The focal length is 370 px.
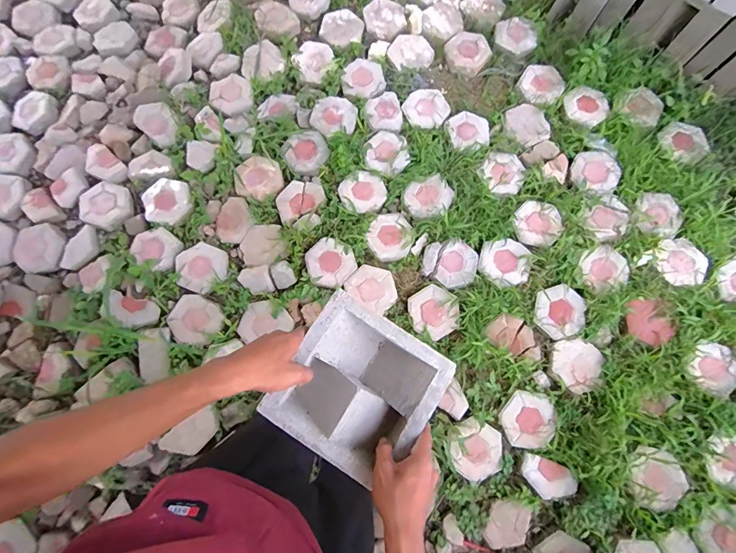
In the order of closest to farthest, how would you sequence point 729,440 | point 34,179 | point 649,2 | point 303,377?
point 303,377 → point 729,440 → point 649,2 → point 34,179

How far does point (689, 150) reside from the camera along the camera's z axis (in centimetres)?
155.0

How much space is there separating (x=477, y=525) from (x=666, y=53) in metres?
1.967

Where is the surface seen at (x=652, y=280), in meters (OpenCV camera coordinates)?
(1.079, 0.014, 1.405)

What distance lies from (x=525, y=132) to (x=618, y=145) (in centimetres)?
38.2

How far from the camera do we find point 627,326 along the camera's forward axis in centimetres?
138.2

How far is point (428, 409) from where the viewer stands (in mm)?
497

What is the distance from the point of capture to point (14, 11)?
6.146 ft

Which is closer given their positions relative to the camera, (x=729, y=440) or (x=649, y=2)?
(x=729, y=440)

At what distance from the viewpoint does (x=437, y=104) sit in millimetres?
1687

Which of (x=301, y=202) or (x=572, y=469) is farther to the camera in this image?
(x=301, y=202)

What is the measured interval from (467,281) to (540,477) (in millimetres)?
736

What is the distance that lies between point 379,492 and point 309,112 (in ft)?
5.335

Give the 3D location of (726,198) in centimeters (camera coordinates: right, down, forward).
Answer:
(140.4, -30.5, 145.1)

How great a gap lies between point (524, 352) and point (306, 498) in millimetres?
1054

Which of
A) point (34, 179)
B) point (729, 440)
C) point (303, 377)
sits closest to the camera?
point (303, 377)

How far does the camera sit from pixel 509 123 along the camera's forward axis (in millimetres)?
1619

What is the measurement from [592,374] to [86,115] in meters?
2.382

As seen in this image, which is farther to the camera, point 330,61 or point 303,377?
point 330,61

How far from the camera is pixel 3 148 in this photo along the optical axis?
164.8 centimetres

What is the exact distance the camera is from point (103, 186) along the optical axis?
5.189 ft

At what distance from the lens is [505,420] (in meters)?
1.359

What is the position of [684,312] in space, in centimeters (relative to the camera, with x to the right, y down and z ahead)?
(116.5, 13.1, 136.5)
